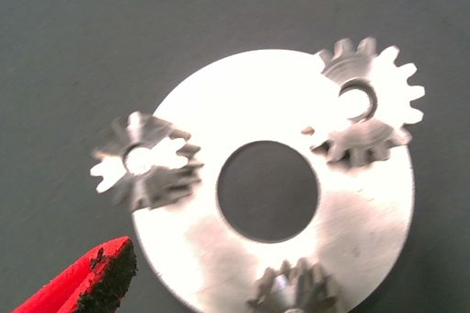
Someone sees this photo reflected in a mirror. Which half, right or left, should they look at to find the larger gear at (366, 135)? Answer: left
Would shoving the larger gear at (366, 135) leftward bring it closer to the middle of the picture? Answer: yes
